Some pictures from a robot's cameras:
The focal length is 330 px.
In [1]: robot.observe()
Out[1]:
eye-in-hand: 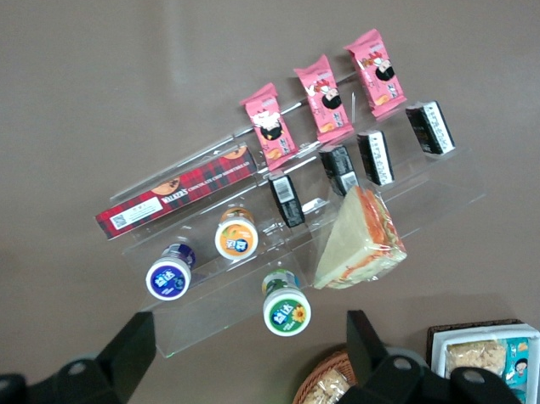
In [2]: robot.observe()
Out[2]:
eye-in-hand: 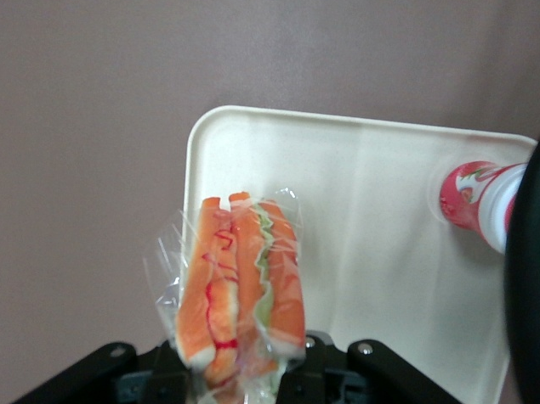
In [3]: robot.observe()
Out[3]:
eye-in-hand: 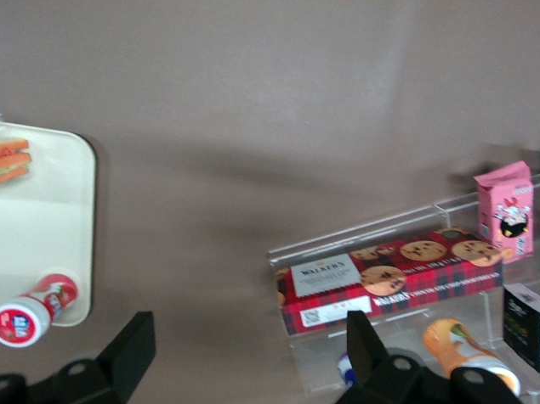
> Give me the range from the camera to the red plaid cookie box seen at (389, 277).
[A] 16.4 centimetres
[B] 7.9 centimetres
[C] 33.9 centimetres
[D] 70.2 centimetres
C
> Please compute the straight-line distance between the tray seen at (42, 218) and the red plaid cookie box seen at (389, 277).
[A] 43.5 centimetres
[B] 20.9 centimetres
A
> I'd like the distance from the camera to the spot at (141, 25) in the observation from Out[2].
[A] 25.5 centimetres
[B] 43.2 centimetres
A
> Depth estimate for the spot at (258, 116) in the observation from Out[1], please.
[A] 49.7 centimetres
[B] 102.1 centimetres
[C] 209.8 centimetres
A
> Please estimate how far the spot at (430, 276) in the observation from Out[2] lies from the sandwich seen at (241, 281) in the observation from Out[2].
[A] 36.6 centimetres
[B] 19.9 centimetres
B
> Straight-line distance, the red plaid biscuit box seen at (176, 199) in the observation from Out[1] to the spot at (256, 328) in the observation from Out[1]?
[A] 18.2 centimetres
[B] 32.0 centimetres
B
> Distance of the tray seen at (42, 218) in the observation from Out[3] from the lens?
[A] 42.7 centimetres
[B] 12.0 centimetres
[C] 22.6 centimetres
A
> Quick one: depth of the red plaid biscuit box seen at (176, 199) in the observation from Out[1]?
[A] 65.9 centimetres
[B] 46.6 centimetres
B
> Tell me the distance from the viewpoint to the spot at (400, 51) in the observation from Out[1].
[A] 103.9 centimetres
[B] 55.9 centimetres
B
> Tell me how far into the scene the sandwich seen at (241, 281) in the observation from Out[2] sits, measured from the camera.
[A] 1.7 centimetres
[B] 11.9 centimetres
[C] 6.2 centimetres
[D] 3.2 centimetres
B
